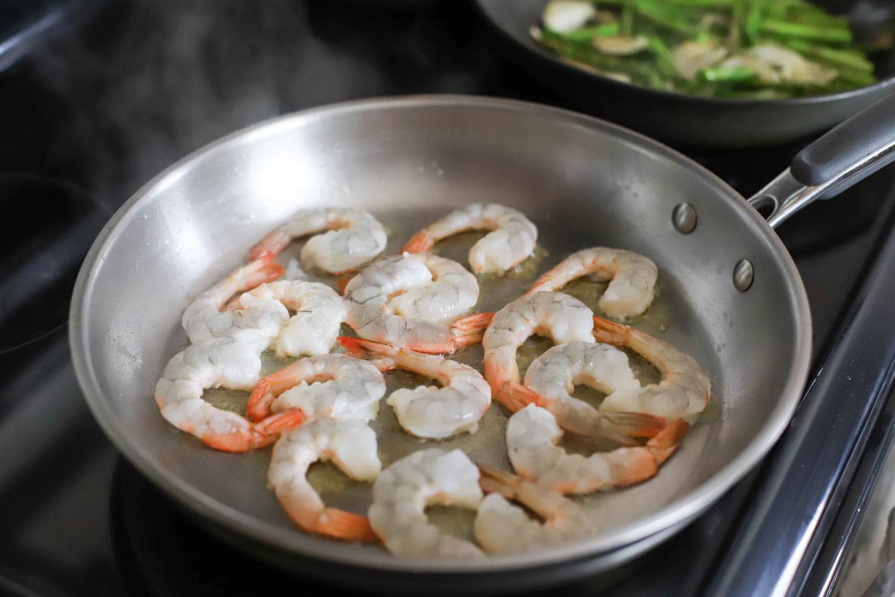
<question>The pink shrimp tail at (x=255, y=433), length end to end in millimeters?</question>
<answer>Around 42 millimetres</answer>
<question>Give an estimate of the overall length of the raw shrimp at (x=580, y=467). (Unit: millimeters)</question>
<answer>Around 64 millimetres</answer>
